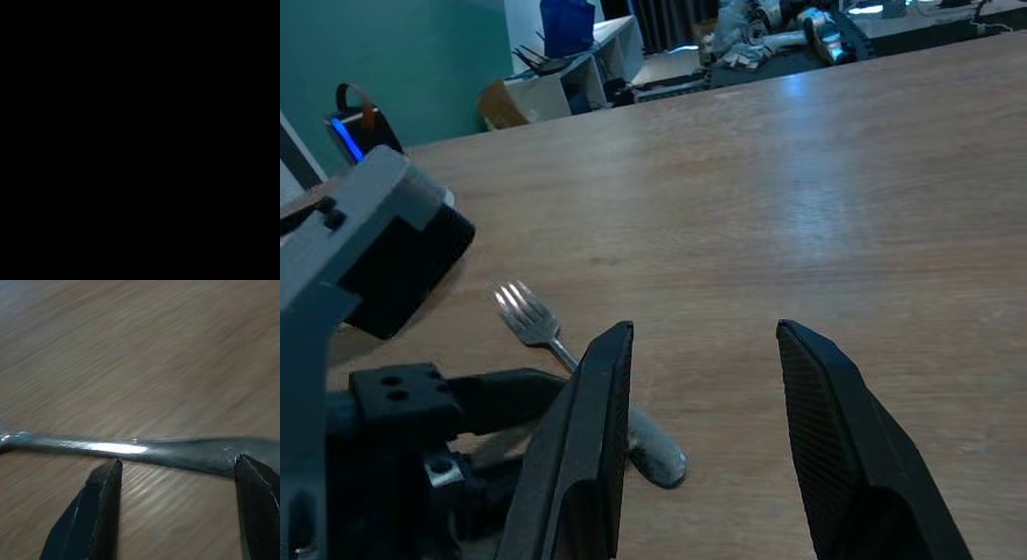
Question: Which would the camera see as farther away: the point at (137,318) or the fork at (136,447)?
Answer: The point at (137,318).

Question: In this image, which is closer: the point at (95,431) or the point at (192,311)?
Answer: The point at (95,431).

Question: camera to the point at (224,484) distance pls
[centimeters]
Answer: 11.2 cm.

